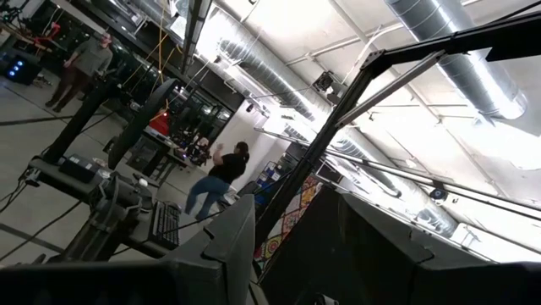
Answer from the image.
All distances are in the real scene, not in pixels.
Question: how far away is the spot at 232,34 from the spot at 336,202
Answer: About 310.7cm.

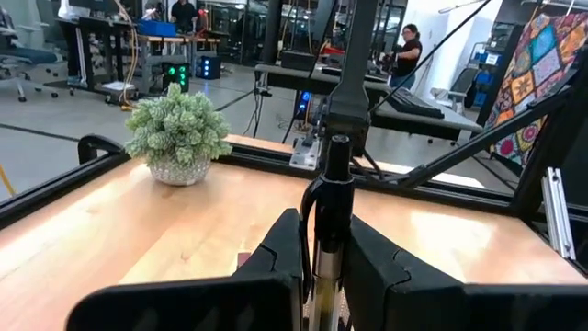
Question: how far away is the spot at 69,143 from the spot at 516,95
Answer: About 465.0cm.

